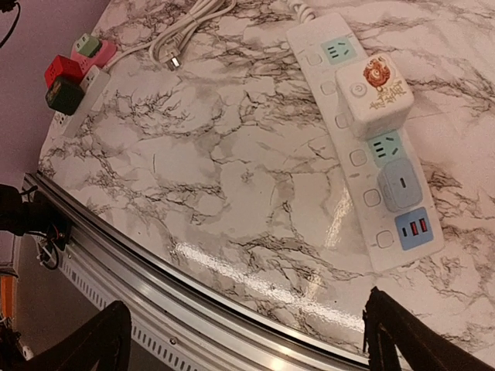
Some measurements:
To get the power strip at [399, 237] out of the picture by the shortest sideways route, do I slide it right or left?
right
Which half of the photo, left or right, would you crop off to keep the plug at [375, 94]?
left
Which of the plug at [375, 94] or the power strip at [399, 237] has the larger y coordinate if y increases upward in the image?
the plug
